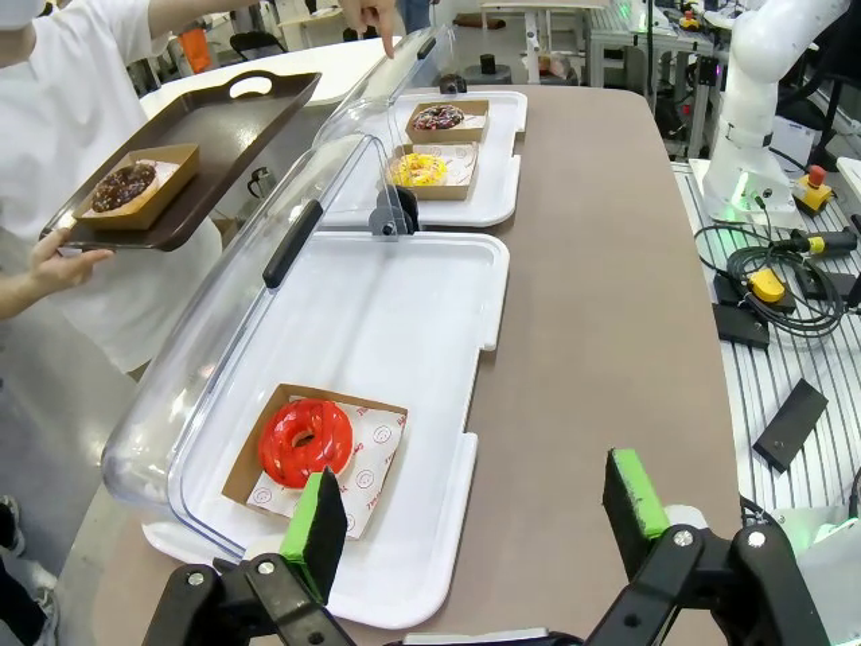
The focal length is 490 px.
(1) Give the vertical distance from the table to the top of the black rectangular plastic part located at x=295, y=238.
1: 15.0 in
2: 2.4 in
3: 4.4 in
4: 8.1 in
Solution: 4
